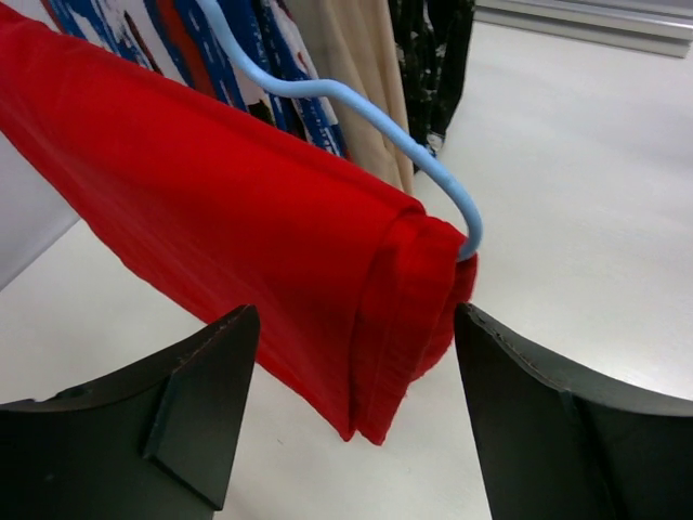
### how much behind pixel x=435, y=464 is pixel x=72, y=342
Write numbers in words.
five inches

### how much behind pixel x=205, y=174 is pixel x=553, y=297
Write numbers in words.
ten inches

### how much behind pixel x=43, y=489 is pixel x=671, y=393
Write numbers in words.
eleven inches

### How far is pixel x=183, y=497 from where the picture was taken? Write numbers in words.
three inches

